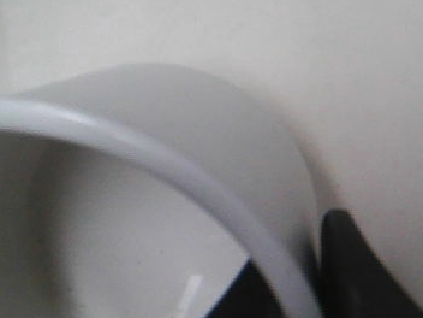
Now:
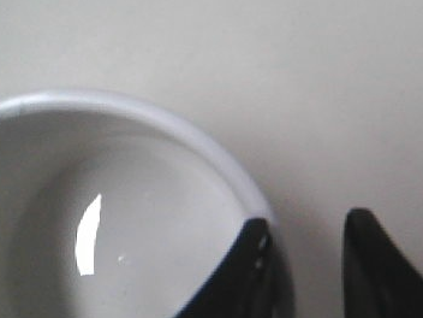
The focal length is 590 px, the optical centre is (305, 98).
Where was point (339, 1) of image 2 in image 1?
out of view
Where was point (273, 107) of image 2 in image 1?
[326, 85]
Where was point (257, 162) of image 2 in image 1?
[307, 143]
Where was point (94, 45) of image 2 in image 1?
[137, 10]
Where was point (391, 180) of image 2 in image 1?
out of view
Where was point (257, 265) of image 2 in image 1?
on the gripper
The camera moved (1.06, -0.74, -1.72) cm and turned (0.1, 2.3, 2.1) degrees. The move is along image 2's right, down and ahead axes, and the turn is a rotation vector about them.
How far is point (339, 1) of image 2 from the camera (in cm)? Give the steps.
In image 1: out of view, so can't triangulate
Depth ≈ 22.1 cm
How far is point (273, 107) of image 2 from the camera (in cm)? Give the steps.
In image 1: (326, 85)
Lens distortion: small
Corrected for the turn = (326, 85) rotated by (-0.1, -2.3, -2.1) degrees = (302, 86)
Disparity in x = 302 - 273 = 29 px
Pixels from centre = 302 - 305 = -3 px
Depth = (focal length * move right - pixels from centre * move ahead) / disparity = (590 * 1.06 - (-3) * (-1.72)) / 29 = (625.4 - 5.16) / 29 = 620.24 / 29 = 21.4 cm
